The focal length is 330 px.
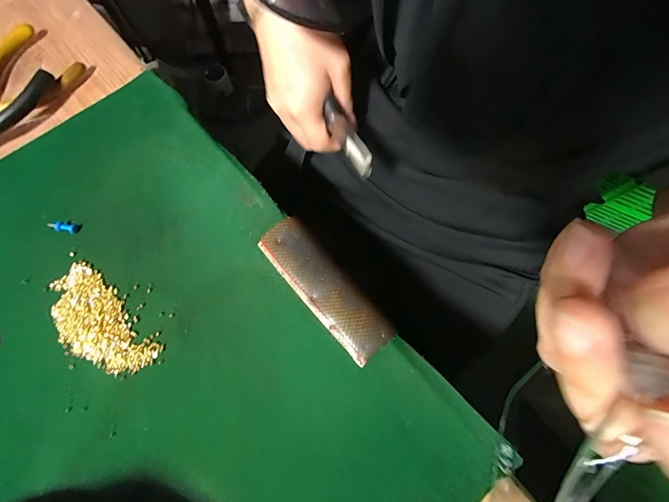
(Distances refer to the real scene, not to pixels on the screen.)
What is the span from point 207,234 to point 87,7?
0.912ft

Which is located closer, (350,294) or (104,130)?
(350,294)

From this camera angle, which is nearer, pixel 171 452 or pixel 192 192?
pixel 171 452

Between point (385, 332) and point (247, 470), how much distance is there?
0.410ft

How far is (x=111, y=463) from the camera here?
0.208m

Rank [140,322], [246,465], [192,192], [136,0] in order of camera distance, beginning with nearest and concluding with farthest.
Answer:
[246,465] < [140,322] < [192,192] < [136,0]

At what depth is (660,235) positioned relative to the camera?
4.76 inches

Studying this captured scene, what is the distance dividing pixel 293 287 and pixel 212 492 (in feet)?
0.451

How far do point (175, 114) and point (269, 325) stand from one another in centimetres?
20.1

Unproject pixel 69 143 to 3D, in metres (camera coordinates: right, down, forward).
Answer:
(-0.225, -0.091, 0.276)

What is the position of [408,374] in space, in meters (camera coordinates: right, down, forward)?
(0.051, 0.085, 0.224)

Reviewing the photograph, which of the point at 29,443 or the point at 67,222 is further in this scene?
the point at 67,222

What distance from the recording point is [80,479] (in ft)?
0.675

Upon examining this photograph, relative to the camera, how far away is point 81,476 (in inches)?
8.11

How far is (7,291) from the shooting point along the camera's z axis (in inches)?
9.38

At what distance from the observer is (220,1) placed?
41.99 inches

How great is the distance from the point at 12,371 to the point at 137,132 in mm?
198

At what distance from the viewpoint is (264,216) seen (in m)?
0.256

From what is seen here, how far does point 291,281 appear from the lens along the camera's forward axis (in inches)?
9.44

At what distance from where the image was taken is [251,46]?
3.867 ft

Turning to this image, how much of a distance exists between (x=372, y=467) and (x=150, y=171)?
27.6 centimetres

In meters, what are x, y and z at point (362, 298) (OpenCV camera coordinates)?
(0.021, 0.035, 0.239)

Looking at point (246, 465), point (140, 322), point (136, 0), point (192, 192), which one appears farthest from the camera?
point (136, 0)
